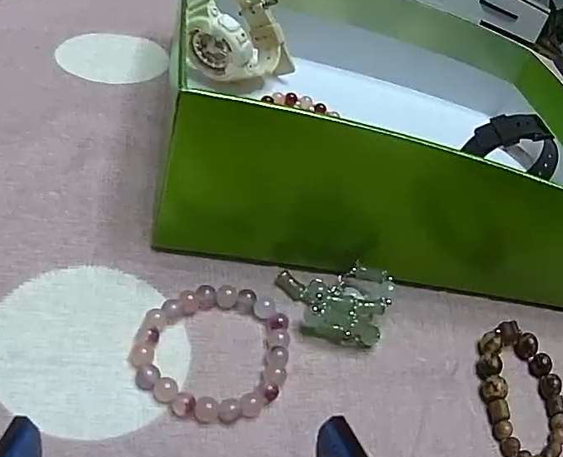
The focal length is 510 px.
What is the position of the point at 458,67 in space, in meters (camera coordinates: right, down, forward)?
(0.143, -0.127, 0.374)

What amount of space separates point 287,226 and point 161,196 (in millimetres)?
49

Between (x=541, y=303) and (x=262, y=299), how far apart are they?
0.532 ft

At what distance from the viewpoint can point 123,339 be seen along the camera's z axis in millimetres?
166

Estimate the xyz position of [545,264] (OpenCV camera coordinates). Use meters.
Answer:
(0.131, 0.013, 0.228)

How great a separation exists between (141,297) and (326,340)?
7.3cm

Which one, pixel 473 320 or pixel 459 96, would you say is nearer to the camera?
pixel 473 320

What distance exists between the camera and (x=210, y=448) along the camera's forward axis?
149mm

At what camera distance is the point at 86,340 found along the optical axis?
0.528 feet

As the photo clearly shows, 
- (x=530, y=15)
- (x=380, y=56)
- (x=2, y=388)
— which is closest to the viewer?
(x=2, y=388)

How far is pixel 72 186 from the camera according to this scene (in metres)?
0.209

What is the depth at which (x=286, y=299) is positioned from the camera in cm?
20.2

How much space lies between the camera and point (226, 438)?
0.153 metres

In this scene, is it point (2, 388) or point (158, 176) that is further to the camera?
point (158, 176)

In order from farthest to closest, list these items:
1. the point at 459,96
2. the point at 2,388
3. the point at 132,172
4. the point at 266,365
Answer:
the point at 459,96 > the point at 132,172 > the point at 266,365 > the point at 2,388

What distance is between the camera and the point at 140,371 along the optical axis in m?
0.157

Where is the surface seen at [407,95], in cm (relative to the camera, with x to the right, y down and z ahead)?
(9.8, -10.2, 37.5)

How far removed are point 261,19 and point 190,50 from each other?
0.055m

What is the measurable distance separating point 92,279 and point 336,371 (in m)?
0.098

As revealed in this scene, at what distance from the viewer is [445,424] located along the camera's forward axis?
18.5 centimetres

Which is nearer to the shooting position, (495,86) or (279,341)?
(279,341)

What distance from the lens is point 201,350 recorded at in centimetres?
17.3

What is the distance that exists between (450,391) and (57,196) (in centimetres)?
18.4
